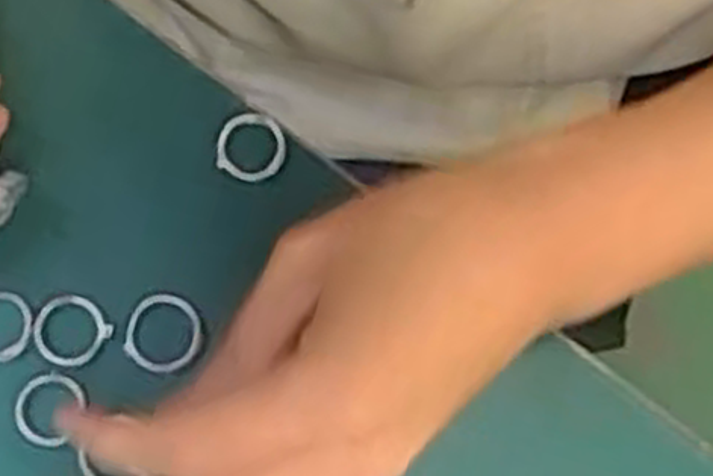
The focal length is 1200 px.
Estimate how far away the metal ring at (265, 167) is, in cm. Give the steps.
Edge pixels: (214, 148), (288, 148)
Physical size ≈ 2.2 cm
Apparent size = 288 - 214 = 74 px
Depth = focal length · physical size / apparent size = 1200 · 2.2 / 74 = 35.7 cm
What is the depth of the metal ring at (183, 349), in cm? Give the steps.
Edge pixels: (162, 291), (162, 377)
Physical size ≈ 2.4 cm
Apparent size = 377 - 291 = 86 px
Depth = focal length · physical size / apparent size = 1200 · 2.4 / 86 = 33.5 cm
